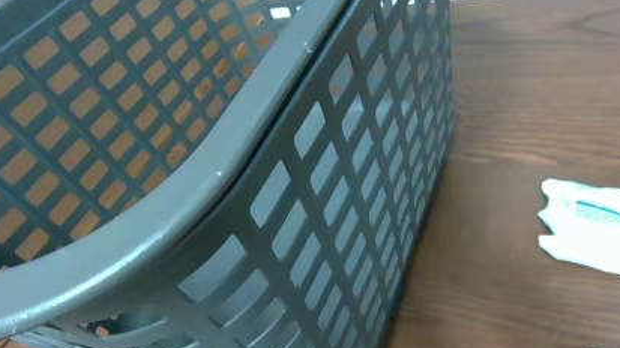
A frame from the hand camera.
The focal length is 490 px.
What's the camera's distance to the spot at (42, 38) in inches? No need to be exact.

15 inches

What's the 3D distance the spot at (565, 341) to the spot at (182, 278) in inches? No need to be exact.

12 inches

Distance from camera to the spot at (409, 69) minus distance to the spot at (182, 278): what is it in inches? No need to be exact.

6 inches

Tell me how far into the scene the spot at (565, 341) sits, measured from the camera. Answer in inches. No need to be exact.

13 inches

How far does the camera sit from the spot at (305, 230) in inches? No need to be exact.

8 inches

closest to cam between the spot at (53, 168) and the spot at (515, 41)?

the spot at (53, 168)

